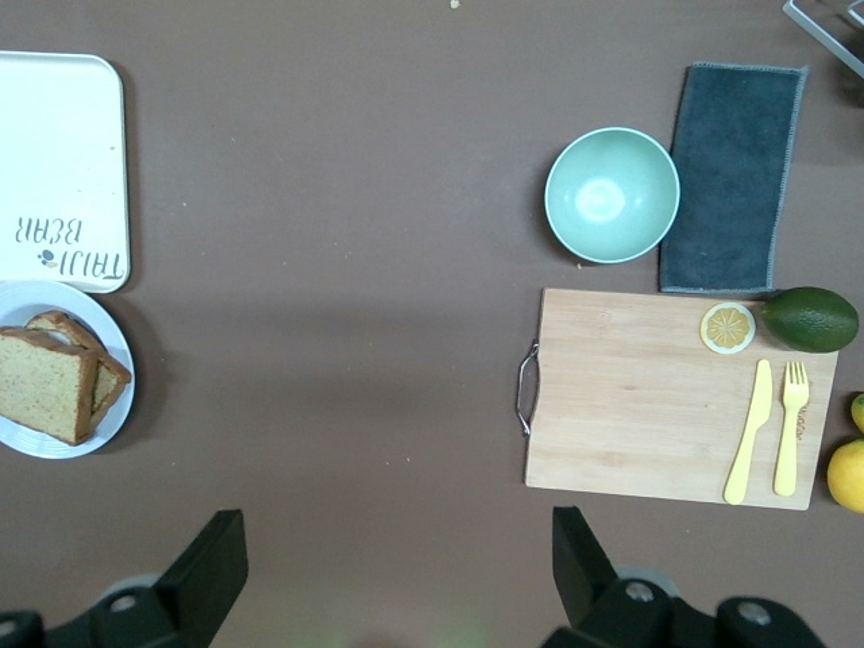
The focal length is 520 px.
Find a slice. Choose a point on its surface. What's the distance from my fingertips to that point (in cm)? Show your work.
Where the fingertips would meet: at (400, 516), depth ≈ 16.4 cm
Slice: at (46, 374), depth ≈ 57.4 cm
Forward = object depth - fingertip depth = 57.4 - 16.4 = 41.0 cm
Right of the fingertips ≈ -41.9 cm
Down from the fingertips ≈ -0.6 cm
Straight-line distance = √(forward² + right² + down²) = √(41.0² + (-41.9)² + (-0.6)²) = 58.6 cm
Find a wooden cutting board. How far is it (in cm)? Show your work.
Location: (640, 411)
Edges: (538, 384), (825, 410)
Apparent span = √((825 - 538)² + (410 - 384)²) = 288 px
Physical span ≈ 32.3 cm
Distance from the camera = focal length · physical span / apparent span = 520 · 32.3 / 288 = 58.3 cm
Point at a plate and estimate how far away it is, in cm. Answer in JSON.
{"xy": [24, 300], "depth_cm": 60.6}
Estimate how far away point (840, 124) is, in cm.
54.5
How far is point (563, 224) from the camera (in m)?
0.557
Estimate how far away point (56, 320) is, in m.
0.603
